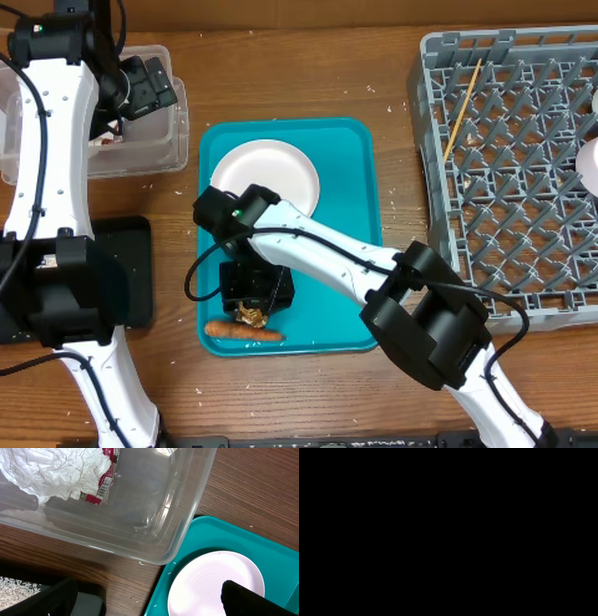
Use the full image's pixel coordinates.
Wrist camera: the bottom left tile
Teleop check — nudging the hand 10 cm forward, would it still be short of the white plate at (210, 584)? yes
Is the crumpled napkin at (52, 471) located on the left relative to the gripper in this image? yes
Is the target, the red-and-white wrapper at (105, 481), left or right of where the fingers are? left
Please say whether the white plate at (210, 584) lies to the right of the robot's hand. yes
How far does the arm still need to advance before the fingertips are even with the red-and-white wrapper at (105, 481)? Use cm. 14.9 cm
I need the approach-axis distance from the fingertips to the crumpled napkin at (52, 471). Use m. 0.136 m
